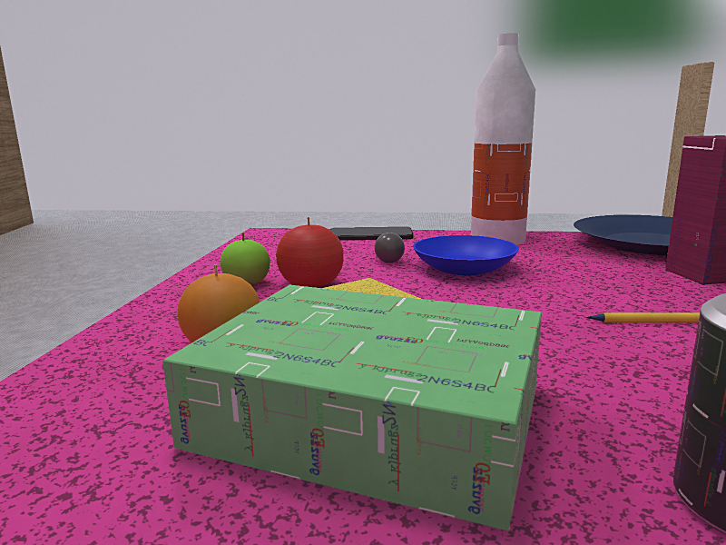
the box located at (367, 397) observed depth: 28.9 cm
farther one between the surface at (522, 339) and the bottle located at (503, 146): the bottle located at (503, 146)
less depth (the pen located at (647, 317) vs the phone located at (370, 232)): the pen
